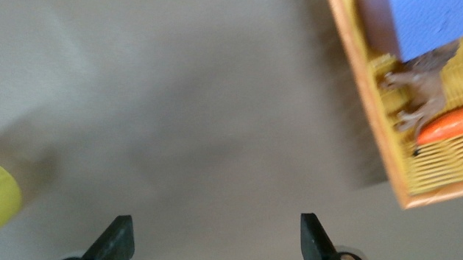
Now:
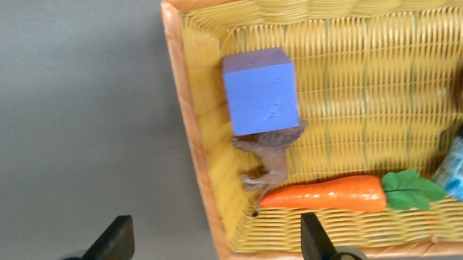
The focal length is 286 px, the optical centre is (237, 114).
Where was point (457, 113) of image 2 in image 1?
out of view
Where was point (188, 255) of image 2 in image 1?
[341, 220]
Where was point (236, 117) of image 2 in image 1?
[406, 39]
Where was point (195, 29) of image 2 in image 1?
out of view
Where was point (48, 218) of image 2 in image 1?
[194, 217]
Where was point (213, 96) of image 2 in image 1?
[359, 33]
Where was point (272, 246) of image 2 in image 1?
[451, 178]
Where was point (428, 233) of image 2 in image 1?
out of view
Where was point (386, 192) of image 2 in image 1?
out of view
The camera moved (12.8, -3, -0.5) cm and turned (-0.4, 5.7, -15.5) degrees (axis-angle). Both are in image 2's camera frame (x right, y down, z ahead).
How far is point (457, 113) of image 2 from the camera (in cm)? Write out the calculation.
Match in image 1: out of view, so can't triangulate
Depth ≈ 30.6 cm
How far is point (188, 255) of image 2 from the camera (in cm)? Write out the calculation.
Match in image 1: (341, 220)
Lens distortion: small
Without the rotation = (341, 220) rotated by (0.4, -5.7, 15.5) degrees = (279, 235)
Disparity in x = 279 − 188 = 91 px
Pixels from centre = 279 − 237 = 42 px
Depth = (focal length × move right − pixels from centre × move ahead) ÷ disparity = (286 × 12.8 − 42 × (-0.5)) ÷ 91 = (3660.8 − (-21)) ÷ 91 = 3681.8 ÷ 91 = 40.5 cm
